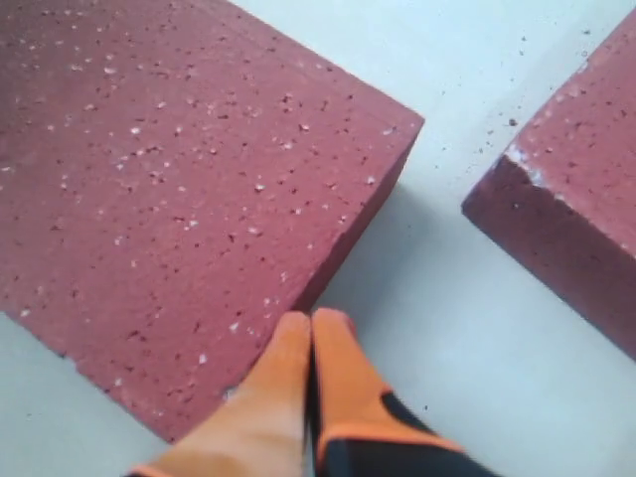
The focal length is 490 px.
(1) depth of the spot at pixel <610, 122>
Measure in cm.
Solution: Approximately 15.0cm
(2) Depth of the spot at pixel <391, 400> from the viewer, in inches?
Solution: Approximately 3.1in
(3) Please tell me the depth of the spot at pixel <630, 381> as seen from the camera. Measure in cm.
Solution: Approximately 16.7cm
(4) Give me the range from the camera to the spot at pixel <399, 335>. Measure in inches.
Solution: Approximately 6.8in
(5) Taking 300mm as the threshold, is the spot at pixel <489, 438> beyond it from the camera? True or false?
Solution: False
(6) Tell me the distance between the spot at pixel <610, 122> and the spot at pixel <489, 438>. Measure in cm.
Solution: Approximately 10.7cm
